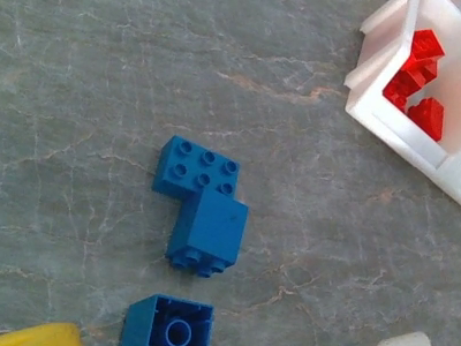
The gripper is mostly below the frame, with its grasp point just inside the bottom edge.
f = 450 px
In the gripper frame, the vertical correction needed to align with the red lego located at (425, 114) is 71 mm down.
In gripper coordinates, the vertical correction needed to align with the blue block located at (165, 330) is 87 mm down.
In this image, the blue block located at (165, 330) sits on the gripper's left.
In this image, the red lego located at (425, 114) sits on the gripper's right.
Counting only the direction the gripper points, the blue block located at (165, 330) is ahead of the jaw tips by 91 mm.
